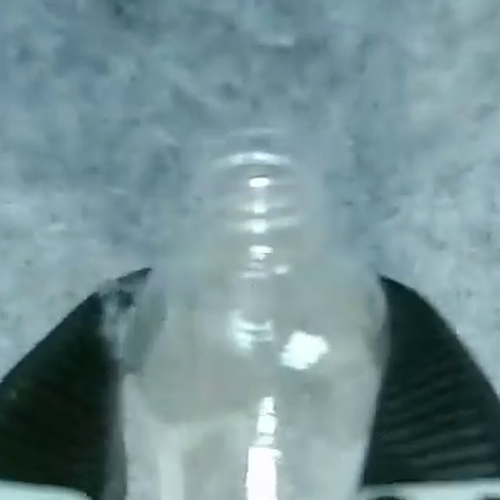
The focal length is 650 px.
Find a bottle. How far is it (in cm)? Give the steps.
Position in the image: (256, 334)
Endpoints: (132, 323), (383, 323)
Size in the image = 383 − 132 = 251 px
True size ≈ 4.2 cm
Distance from the camera = focal length × true size / size in the image = 650 × 4.2 / 251 = 10.9 cm
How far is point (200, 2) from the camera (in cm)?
10.4
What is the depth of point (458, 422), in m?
0.086
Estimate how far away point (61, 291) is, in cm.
13.1
